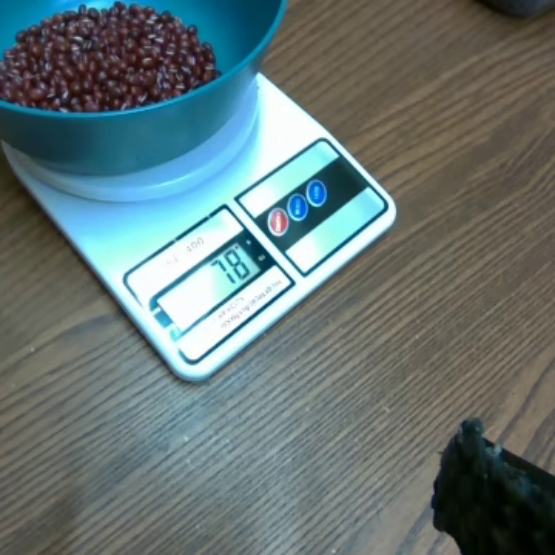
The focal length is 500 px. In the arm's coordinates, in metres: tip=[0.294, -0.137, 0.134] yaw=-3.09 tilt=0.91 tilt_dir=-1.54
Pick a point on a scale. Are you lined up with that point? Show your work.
Scale: pixel (211, 236)
Spot straight below the gripper: (200, 495)
Error right in the picture: about 0.003 m
Error up in the picture: about 0.119 m
Picture right, in the arm's axes = (cos(yaw), sin(yaw)) = (cos(-3.09), sin(-3.09)) = (-0.999, -0.052)
Picture up, in the arm's axes = (-sin(yaw), cos(yaw)) = (0.052, -0.999)
Move = error right * picture right + error up * picture up = 0.003 * (-0.999, -0.052) + 0.119 * (0.052, -0.999) = (0.003, -0.119) m
Target = tip + move = (0.294, -0.137) + (0.003, -0.119) = (0.297, -0.256) m
Length of the move = sqrt(0.003^2 + (-0.119)^2) = 0.119 m
Lined up (within 0.02 m)? 0.119 >= 0.02, so no
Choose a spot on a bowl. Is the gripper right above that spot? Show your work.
Bowl: pixel (102, 144)
Spot straight below the gripper: (200, 495)
Error right in the picture: about -0.043 m
Error up in the picture: about 0.124 m
Picture right, in the arm's axes = (cos(yaw), sin(yaw)) = (cos(-3.09), sin(-3.09)) = (-0.999, -0.052)
Picture up, in the arm's axes = (-sin(yaw), cos(yaw)) = (0.052, -0.999)
Move = error right * picture right + error up * picture up = -0.043 * (-0.999, -0.052) + 0.124 * (0.052, -0.999) = (0.049, -0.122) m
Target = tip + move = (0.294, -0.137) + (0.049, -0.122) = (0.343, -0.259) m
Length of the move = sqrt(0.049^2 + (-0.122)^2) = 0.131 m
Lined up (within 0.02 m)? 0.131 >= 0.02, so no
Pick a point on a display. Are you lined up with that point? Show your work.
Display: pixel (228, 269)
Spot straight below the gripper: (200, 495)
Error right in the picture: about 0.012 m
Error up in the picture: about 0.103 m
Picture right, in the arm's axes = (cos(yaw), sin(yaw)) = (cos(-3.09), sin(-3.09)) = (-0.999, -0.052)
Picture up, in the arm's axes = (-sin(yaw), cos(yaw)) = (0.052, -0.999)
Move = error right * picture right + error up * picture up = 0.012 * (-0.999, -0.052) + 0.103 * (0.052, -0.999) = (-0.007, -0.104) m
Target = tip + move = (0.294, -0.137) + (-0.007, -0.104) = (0.287, -0.241) m
Length of the move = sqrt((-0.007)^2 + (-0.104)^2) = 0.104 m
Lined up (within 0.02 m)? 0.104 >= 0.02, so no
